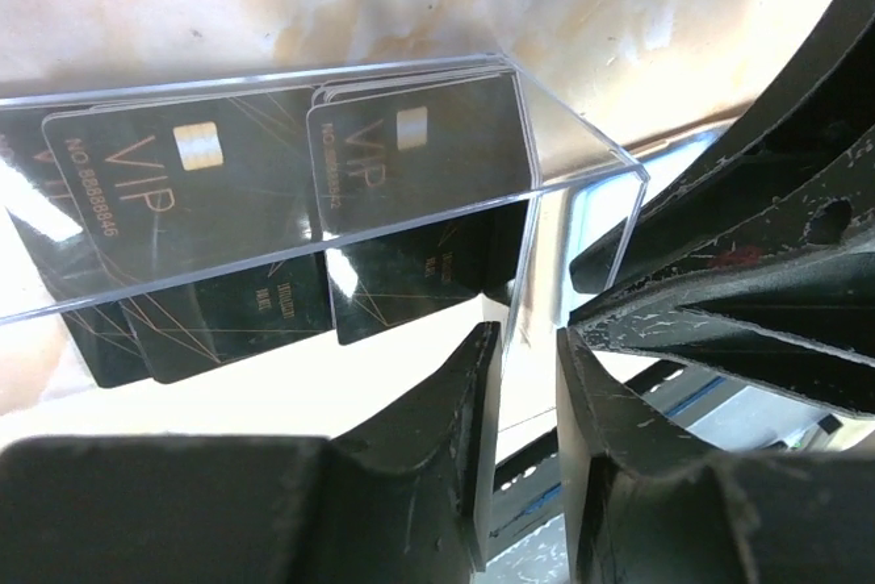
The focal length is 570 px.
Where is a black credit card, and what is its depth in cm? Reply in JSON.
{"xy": [184, 170], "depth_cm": 12.4}
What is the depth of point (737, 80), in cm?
22.5
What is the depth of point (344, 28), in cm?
13.4
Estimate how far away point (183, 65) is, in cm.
12.2
